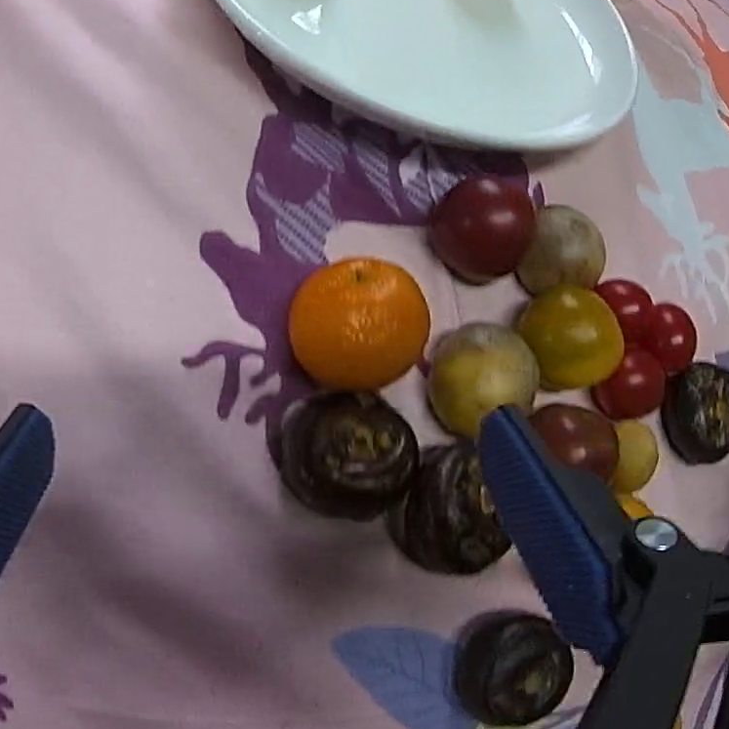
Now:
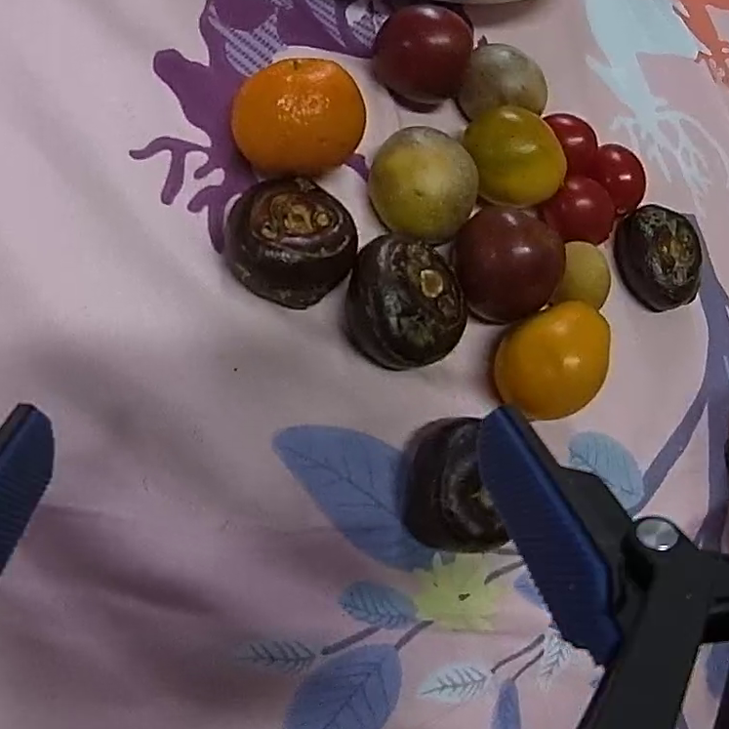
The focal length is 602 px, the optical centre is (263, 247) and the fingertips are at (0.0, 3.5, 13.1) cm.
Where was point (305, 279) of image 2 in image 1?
[367, 499]
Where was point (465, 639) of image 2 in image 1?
out of view
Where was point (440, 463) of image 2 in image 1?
[490, 659]
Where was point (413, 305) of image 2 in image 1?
[473, 526]
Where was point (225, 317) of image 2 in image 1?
[286, 532]
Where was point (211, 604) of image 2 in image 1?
out of view
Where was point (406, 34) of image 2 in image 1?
[467, 212]
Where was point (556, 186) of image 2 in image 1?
[613, 369]
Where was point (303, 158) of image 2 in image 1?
[366, 379]
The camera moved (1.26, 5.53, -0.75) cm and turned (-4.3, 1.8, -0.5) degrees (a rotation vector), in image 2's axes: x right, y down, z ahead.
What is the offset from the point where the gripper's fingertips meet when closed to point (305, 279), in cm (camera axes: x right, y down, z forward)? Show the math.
Match in image 1: (367, 499)
Lens distortion: too large to triangulate
Estimated depth ~ 18.1 cm
Right of the camera = (x - centre x) * depth / focal length = (305 - 263) * 18.1 / 602 = 1.3 cm
Down from the camera = (y - centre y) * depth / focal length = (279 - 247) * 18.1 / 602 = 1.0 cm
From the fingertips = (right, down, depth) - fingertips = (1.3, 1.0, 18.1) - (0.0, 3.5, 13.1) = (1.3, -2.5, 5.0) cm
Would closing now pinch that exact spot? no
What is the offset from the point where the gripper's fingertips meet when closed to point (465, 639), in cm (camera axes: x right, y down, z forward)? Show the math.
Match in image 1: out of view, so can't triangulate
Estimated depth ~ 15.0 cm
Right of the camera ~ 6.3 cm
Down from the camera ~ 12.2 cm
From the fingertips = (right, down, depth) - fingertips = (6.3, 12.2, 15.0) - (0.0, 3.5, 13.1) = (6.3, 8.7, 1.9) cm
Would closing now pinch that exact spot? no
